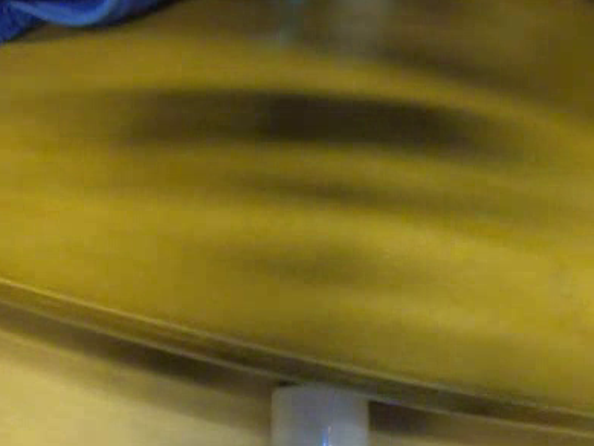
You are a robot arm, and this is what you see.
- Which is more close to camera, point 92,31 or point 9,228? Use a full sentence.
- Between point 92,31 and point 9,228, the one more in the foreground is point 9,228.
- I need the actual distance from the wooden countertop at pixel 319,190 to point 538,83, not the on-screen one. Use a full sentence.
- The straight-line distance between the wooden countertop at pixel 319,190 and point 538,83 is 105mm.
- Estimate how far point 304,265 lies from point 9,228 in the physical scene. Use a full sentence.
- The 3D distance between point 9,228 and point 304,265 comes to 68mm.
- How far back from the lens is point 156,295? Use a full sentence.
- The distance from the camera to point 156,295 comes out to 93mm.
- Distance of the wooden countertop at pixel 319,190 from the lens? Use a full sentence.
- The distance from the camera to the wooden countertop at pixel 319,190 comes out to 112mm.
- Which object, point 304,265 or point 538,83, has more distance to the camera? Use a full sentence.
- Comparing point 538,83 and point 304,265, the more distant object is point 538,83.
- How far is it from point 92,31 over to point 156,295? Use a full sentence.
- Point 156,295 lies at a distance from point 92,31 of about 132mm.
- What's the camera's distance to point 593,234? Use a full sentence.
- Looking through the camera, point 593,234 is about 109mm away.
